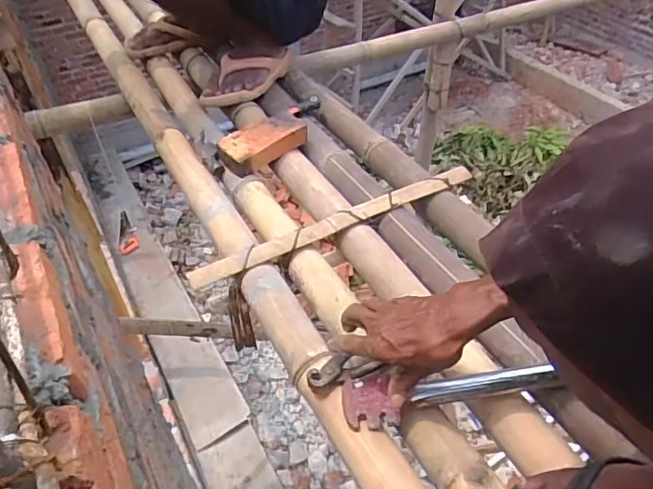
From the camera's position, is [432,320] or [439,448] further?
[439,448]

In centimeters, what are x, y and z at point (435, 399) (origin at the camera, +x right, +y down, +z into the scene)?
(12.2, 17.3, 59.3)

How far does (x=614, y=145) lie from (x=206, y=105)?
1.04 m

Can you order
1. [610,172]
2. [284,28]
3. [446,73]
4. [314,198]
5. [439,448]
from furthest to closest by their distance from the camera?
[446,73]
[284,28]
[314,198]
[439,448]
[610,172]

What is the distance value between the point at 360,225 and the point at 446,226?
155mm

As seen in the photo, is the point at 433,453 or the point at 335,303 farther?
the point at 335,303

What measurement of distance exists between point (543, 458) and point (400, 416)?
6.33 inches

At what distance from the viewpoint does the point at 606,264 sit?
19.0 centimetres

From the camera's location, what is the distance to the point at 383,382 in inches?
24.36

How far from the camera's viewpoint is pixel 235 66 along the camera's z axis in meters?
1.15

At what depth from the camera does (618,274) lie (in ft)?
0.62

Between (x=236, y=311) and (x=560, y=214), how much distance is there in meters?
0.65

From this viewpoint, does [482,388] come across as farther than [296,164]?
No

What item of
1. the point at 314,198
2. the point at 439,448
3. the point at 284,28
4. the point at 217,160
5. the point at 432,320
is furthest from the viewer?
the point at 284,28

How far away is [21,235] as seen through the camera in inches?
18.89

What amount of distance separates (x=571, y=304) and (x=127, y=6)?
1.81m

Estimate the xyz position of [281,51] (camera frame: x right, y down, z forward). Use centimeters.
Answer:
(-10.9, -46.8, 125.5)

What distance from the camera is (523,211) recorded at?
0.22 m

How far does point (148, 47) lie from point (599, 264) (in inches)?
54.77

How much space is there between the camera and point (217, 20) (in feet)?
3.66

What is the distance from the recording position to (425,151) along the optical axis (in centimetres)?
204.2

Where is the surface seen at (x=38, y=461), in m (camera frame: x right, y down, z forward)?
(-0.117, 0.088, 0.217)

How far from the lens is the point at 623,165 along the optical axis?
0.625 ft
